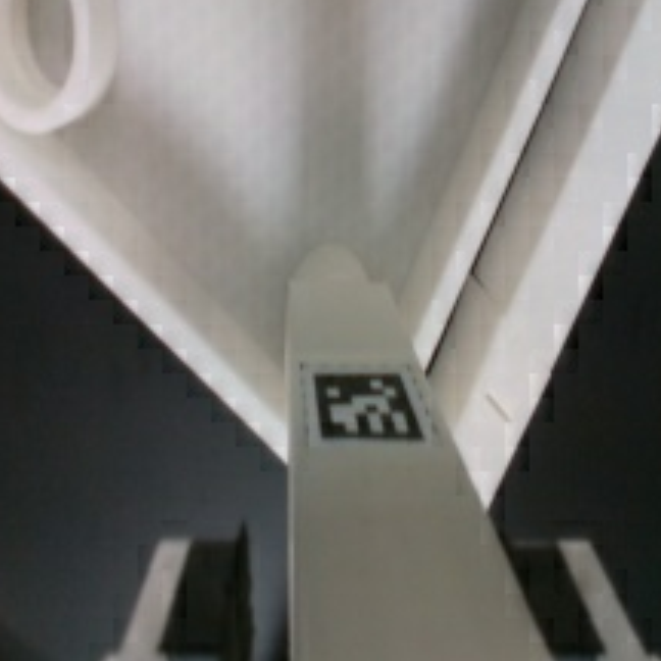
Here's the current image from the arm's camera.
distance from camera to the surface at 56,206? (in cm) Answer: 13.7 cm
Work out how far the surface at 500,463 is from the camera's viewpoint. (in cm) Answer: 16.4 cm
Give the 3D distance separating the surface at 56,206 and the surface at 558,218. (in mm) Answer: 149 mm
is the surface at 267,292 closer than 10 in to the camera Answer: Yes
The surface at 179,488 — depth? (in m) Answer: 0.187 m
